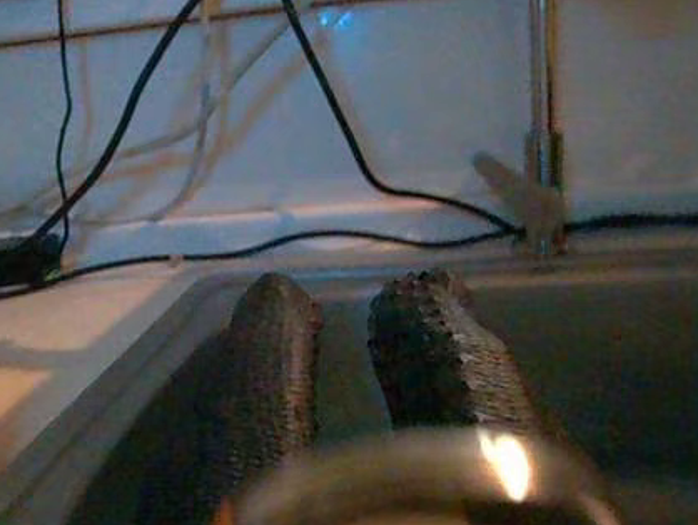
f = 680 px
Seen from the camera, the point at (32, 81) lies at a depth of 0.535 meters.
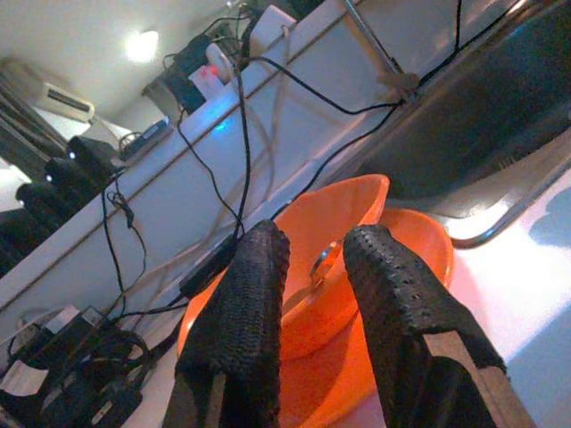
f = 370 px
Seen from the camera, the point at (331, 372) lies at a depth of 0.205 meters.
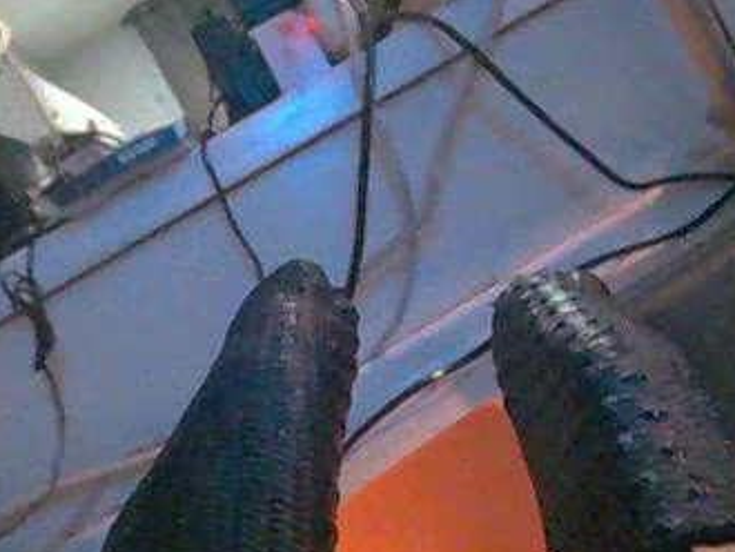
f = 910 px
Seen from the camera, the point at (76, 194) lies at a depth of 0.593 meters.
